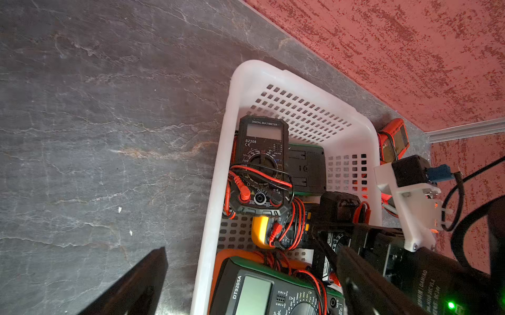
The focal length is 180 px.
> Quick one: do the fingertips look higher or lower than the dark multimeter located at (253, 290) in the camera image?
Higher.
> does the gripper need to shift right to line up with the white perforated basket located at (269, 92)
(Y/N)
Y.
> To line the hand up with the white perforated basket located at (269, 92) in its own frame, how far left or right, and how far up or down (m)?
Right 0.024 m, up 0.053 m.
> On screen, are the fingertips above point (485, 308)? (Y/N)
Y.
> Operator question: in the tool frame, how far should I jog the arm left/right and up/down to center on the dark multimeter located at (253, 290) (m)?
Right 0.003 m, down 0.115 m.
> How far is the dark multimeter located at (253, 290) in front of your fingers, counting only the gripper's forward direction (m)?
0.045 m.
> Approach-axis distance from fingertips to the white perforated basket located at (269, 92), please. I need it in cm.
17.8 cm.
